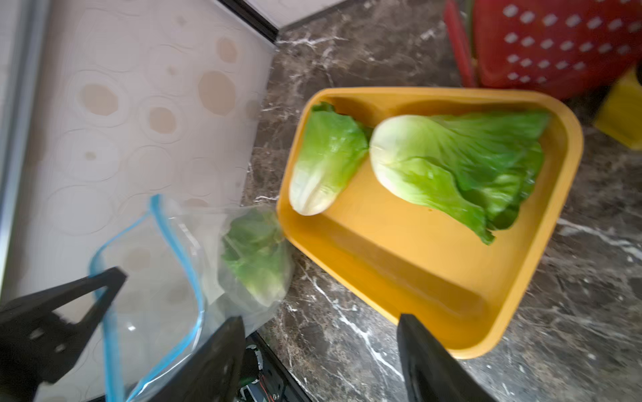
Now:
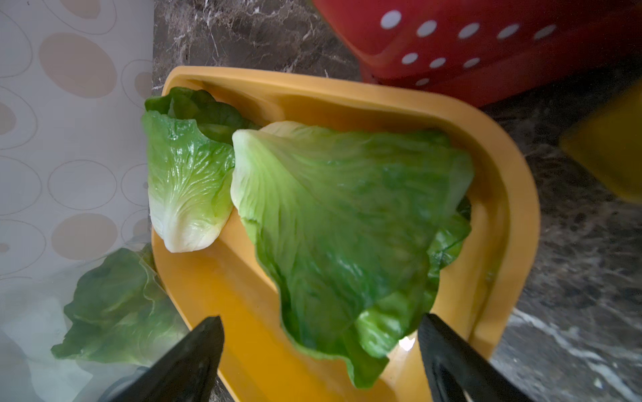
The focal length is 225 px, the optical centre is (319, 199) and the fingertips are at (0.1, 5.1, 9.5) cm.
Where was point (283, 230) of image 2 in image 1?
[445, 152]
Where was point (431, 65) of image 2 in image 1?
[521, 80]
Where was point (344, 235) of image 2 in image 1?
[485, 146]
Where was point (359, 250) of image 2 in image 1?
[495, 149]
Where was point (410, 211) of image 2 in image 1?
[521, 132]
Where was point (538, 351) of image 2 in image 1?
[589, 247]
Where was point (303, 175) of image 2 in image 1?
[453, 128]
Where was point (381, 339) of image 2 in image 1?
[502, 197]
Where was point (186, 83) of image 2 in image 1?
[327, 100]
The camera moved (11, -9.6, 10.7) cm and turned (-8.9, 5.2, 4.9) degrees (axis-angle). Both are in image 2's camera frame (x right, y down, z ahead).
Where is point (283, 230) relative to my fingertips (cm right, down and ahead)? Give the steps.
Same point in image 1: (445, 152)
Lens distortion: small
Corrected for the turn = (445, 152) rotated by (8.9, -5.2, -4.9) degrees = (419, 107)
Shift in x = 419 − 283 = 136 px
Pixels from centre = 419 − 319 = 100 px
Depth = (focal length × move right − pixels from centre × move ahead) ÷ shift = (225 × 11 − 100 × 10.7) ÷ 136 = (2475 − 1070) ÷ 136 = 1405 ÷ 136 = 10.3 cm
Right of the camera = (x − centre x) × depth ÷ focal length = (283 − 319) × 10.3 ÷ 225 = -1.6 cm
Down from the camera = (y − centre y) × depth ÷ focal length = (230 − 199) × 10.3 ÷ 225 = 1.4 cm
From the fingertips = (right, down, depth) − fingertips = (-1.6, 1.4, 10.3) − (0.1, 5.1, 9.5) = (-1.7, -3.7, 0.8) cm
Would closing now pinch that exact spot? no
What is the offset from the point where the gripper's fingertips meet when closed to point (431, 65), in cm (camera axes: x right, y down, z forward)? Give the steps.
Same point in image 1: (521, 80)
Lens distortion: small
Corrected for the turn = (521, 80) rotated by (8.9, -5.2, -4.9) degrees = (493, 25)
Shift in x = 493 − 431 = 62 px
Pixels from centre = 493 − 319 = 174 px
Depth = (focal length × move right − pixels from centre × move ahead) ÷ shift = (225 × 11 − 174 × 10.7) ÷ 62 = (2475 − 1861.8) ÷ 62 = 613.2 ÷ 62 = 9.9 cm
Right of the camera ≈ 5.0 cm
Down from the camera ≈ -5.4 cm
From the fingertips = (right, down, depth) − fingertips = (5.0, -5.4, 9.9) − (0.1, 5.1, 9.5) = (4.9, -10.5, 0.4) cm
Would closing now pinch that exact spot? no
